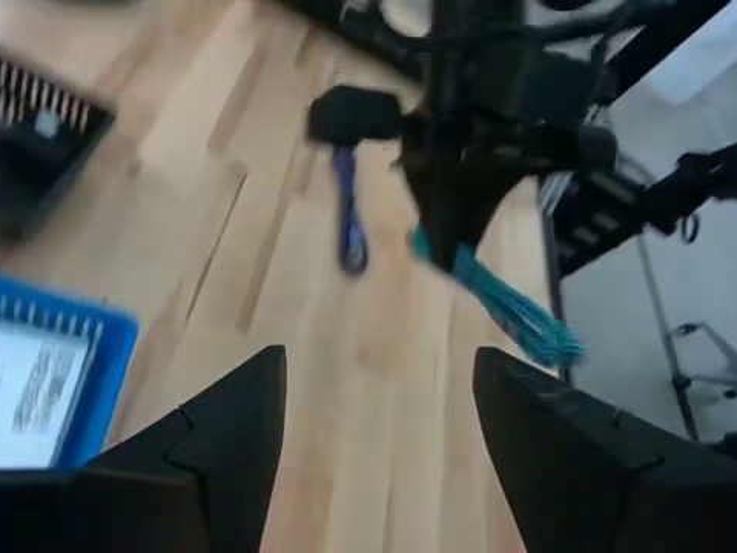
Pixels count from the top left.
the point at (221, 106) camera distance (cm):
47
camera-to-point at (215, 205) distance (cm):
41
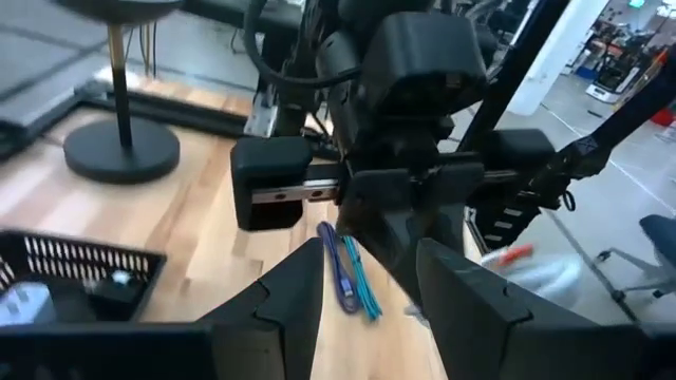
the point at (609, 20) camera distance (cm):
388
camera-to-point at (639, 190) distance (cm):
291
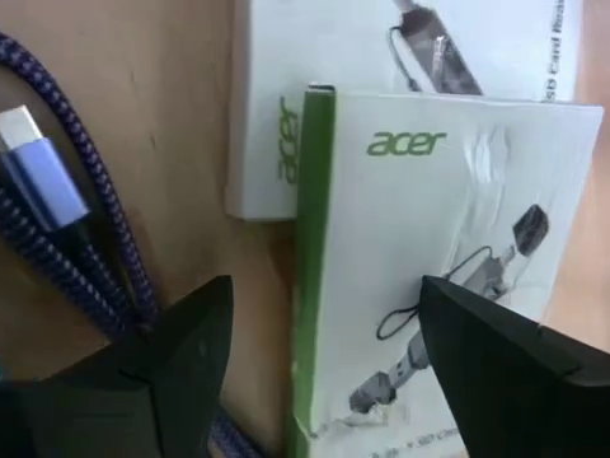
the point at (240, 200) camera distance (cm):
11
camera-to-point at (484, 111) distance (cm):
10
